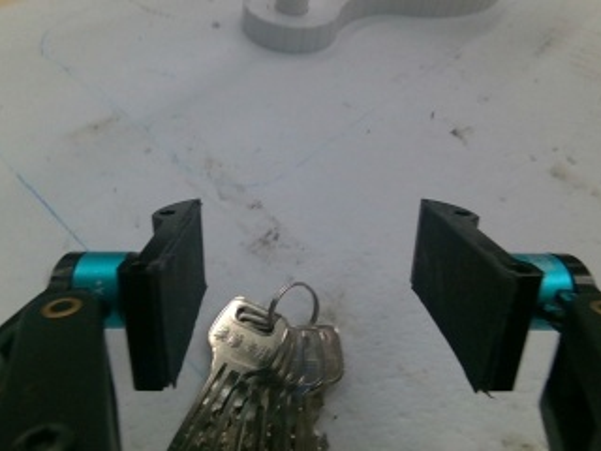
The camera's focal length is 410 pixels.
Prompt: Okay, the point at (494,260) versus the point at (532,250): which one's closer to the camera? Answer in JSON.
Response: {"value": "point at (494,260)"}

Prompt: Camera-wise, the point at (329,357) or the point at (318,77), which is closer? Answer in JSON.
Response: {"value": "point at (329,357)"}

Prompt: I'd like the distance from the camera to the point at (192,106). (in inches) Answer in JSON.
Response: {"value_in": 7.9}

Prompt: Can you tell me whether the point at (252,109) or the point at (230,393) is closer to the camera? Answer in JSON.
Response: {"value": "point at (230,393)"}

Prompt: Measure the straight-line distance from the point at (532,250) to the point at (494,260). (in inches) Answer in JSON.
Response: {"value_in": 4.5}

